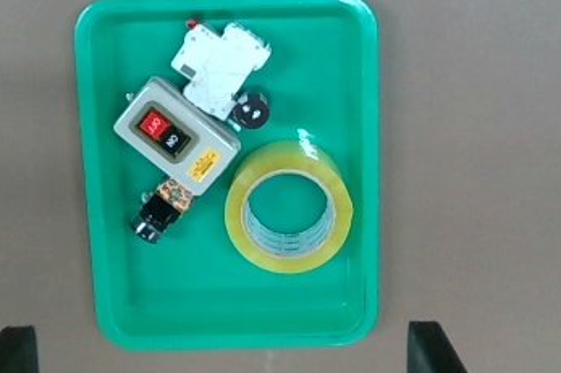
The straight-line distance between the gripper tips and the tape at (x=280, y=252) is 0.40 m.
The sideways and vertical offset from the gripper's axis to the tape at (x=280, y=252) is 0.02 m right and 0.11 m down.
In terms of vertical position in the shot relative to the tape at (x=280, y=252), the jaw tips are further down.
